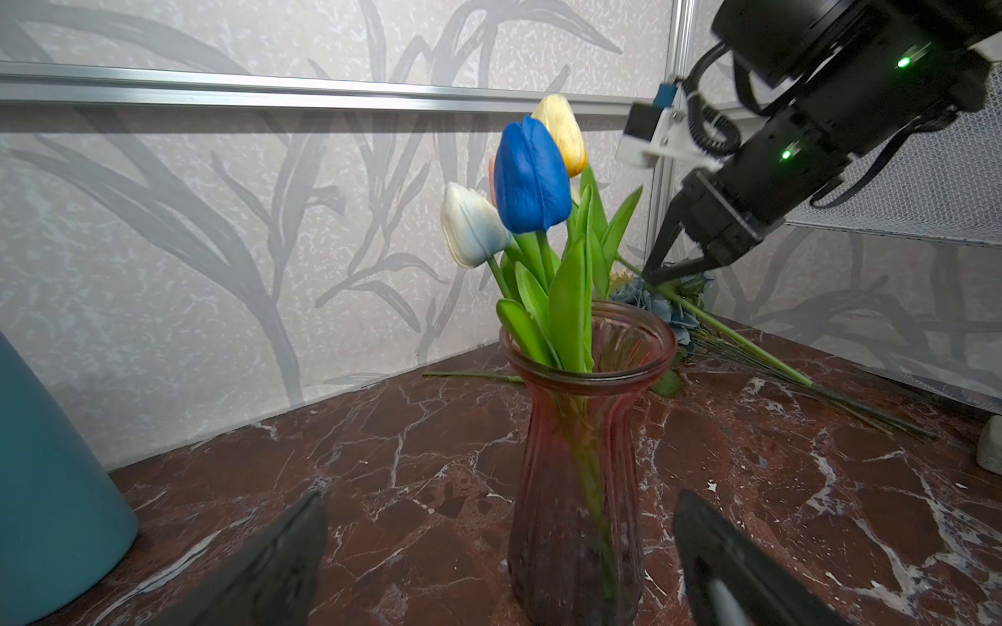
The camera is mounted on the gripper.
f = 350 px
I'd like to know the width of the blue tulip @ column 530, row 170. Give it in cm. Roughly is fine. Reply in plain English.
The real width of the blue tulip @ column 530, row 170 is roughly 3 centimeters.
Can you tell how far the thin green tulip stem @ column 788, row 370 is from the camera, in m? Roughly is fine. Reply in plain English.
In this image, the depth of the thin green tulip stem @ column 788, row 370 is roughly 0.53 meters.
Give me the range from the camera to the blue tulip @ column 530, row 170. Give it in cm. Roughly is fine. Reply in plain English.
The range from the camera to the blue tulip @ column 530, row 170 is 13 centimeters.
